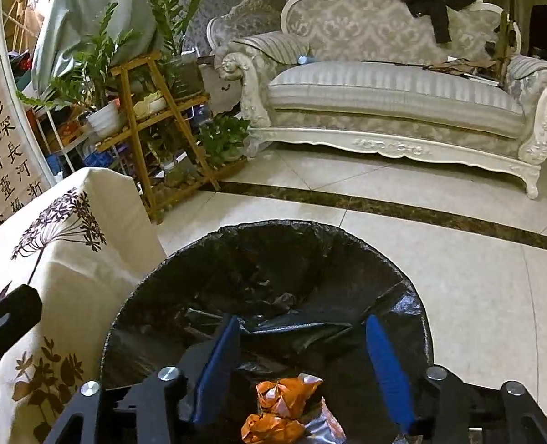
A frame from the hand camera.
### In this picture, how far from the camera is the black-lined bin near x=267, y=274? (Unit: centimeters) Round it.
31

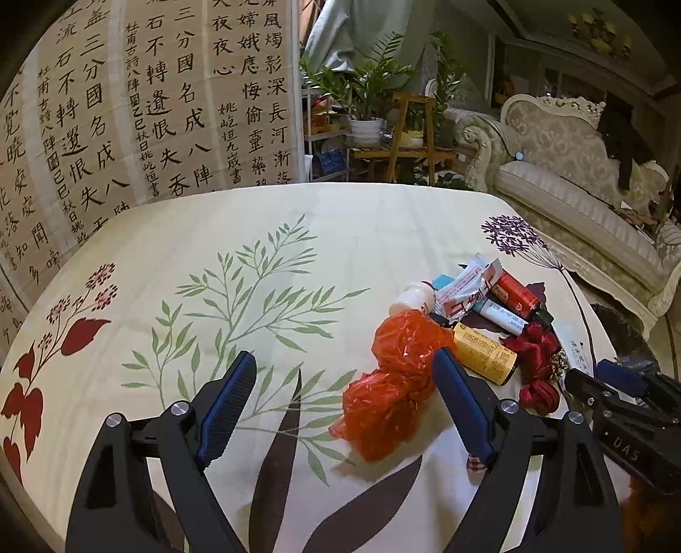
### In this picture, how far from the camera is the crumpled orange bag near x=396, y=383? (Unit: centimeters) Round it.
12

